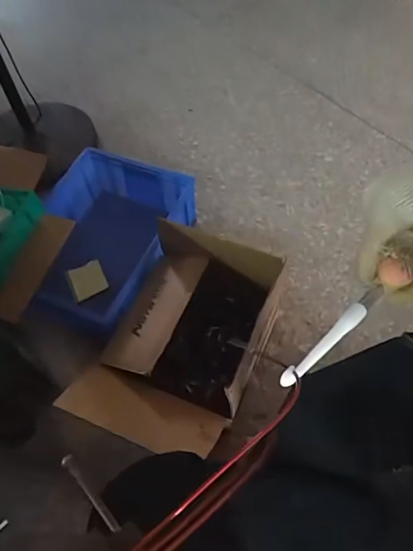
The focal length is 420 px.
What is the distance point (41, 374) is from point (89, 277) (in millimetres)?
328

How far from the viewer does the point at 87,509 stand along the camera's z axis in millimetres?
853

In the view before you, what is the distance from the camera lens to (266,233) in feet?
4.016

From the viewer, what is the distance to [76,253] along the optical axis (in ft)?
3.977

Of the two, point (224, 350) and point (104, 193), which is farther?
point (104, 193)

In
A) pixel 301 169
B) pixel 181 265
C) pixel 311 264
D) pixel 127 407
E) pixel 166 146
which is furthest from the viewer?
pixel 166 146

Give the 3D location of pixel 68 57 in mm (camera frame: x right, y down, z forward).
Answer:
(-441, -695, 1347)

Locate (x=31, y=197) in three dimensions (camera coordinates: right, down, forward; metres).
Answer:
(-0.420, -0.187, 1.017)

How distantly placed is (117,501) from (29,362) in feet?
1.719

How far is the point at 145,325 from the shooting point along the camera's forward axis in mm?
912

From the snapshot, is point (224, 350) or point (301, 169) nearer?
point (224, 350)

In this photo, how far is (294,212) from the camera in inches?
48.93

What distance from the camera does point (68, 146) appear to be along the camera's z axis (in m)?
1.427

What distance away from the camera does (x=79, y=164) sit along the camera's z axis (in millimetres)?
1223

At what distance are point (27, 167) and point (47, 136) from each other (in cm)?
28.5

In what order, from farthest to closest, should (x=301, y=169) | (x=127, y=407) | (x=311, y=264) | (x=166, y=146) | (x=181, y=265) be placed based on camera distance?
(x=166, y=146) > (x=301, y=169) > (x=311, y=264) > (x=181, y=265) > (x=127, y=407)

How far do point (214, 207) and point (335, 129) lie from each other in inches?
19.95

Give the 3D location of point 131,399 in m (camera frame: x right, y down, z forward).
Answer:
(-0.144, 0.237, 0.809)

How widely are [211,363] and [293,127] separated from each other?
84.9 centimetres

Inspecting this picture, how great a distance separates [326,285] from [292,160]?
44.6 centimetres

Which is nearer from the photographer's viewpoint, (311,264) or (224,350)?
(224,350)

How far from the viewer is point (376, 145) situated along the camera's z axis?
4.471 ft

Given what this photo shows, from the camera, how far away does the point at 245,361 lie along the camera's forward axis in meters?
0.784
